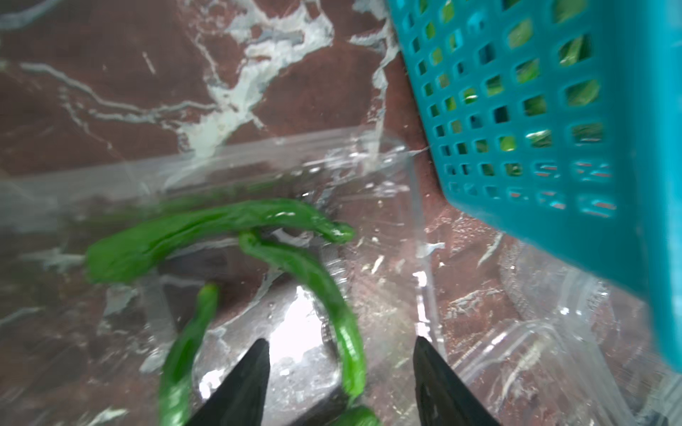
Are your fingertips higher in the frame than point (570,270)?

No.

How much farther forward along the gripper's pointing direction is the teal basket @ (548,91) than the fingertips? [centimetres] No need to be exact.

Roughly 2 centimetres ahead of the tips.

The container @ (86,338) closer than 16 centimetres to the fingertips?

yes

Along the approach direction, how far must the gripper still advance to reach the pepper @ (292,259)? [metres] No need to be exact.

I'd say 0.03 metres.

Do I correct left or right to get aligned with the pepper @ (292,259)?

Left, judging by the image.

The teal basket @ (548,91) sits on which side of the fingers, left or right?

Confirmed: right.

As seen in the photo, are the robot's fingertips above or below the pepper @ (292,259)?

The robot's fingertips appear below the pepper @ (292,259) in the photo.

